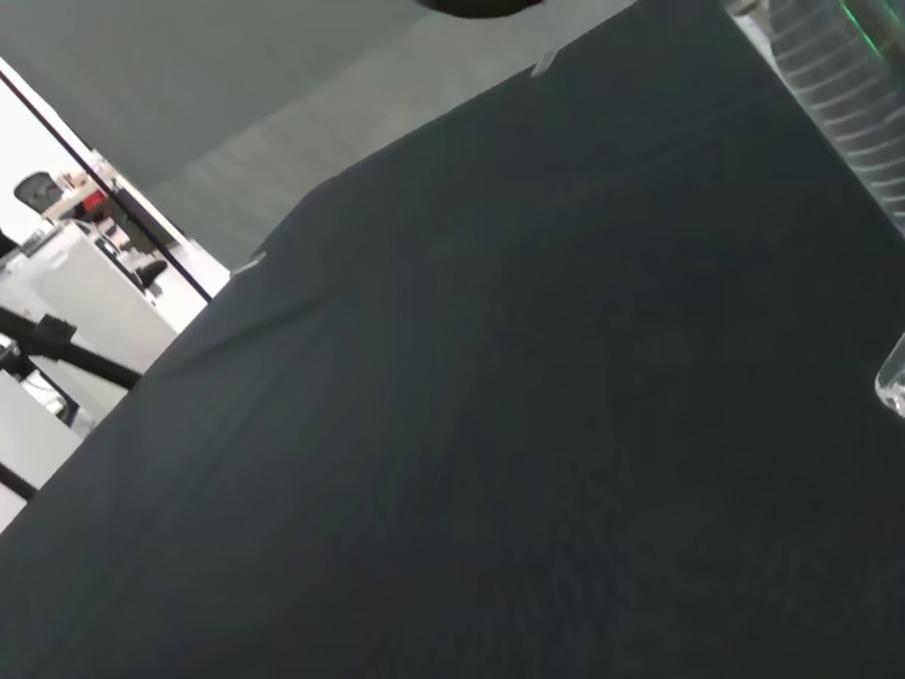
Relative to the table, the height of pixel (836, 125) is 9.0 cm.
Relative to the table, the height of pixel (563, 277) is 0.0 cm.
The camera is 17.4 cm above the table.
